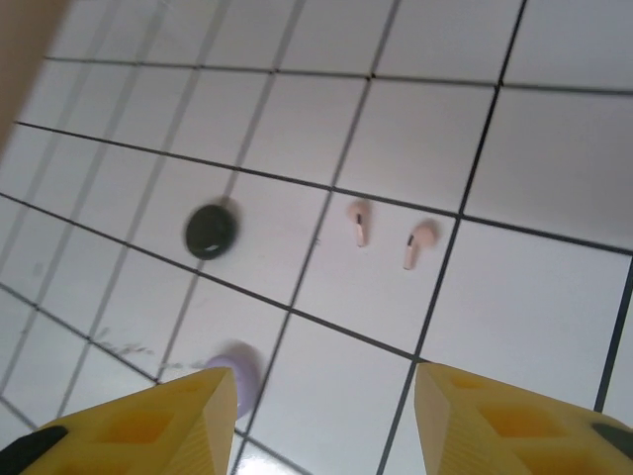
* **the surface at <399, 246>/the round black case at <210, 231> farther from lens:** the round black case at <210, 231>
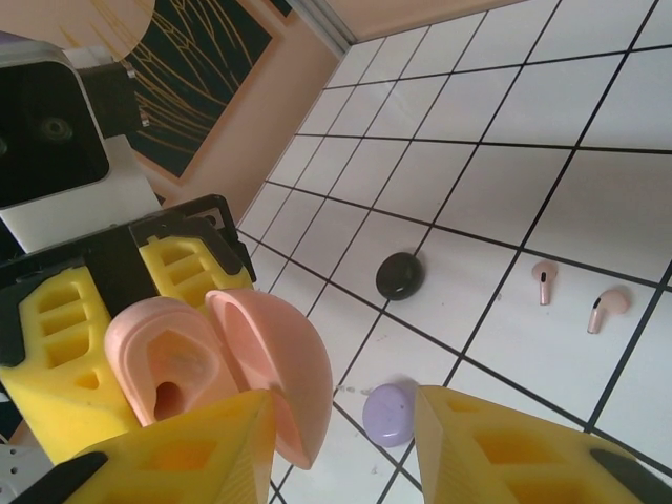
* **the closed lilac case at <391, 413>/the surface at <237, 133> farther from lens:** the surface at <237, 133>
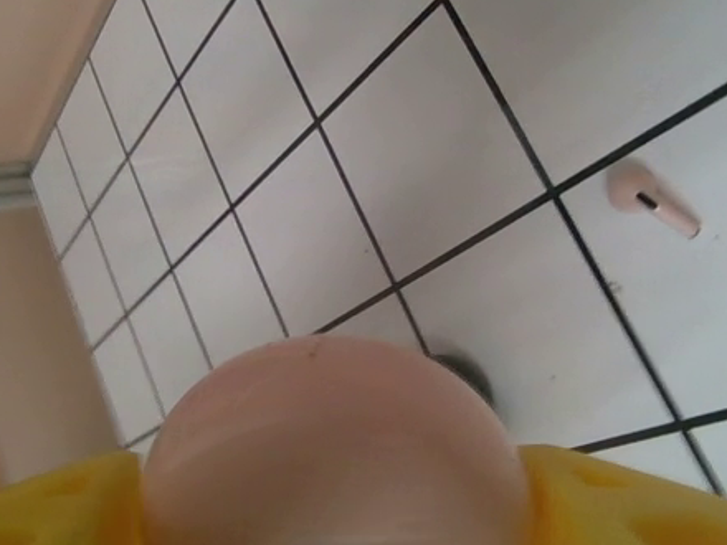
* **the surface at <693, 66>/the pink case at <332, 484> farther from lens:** the surface at <693, 66>
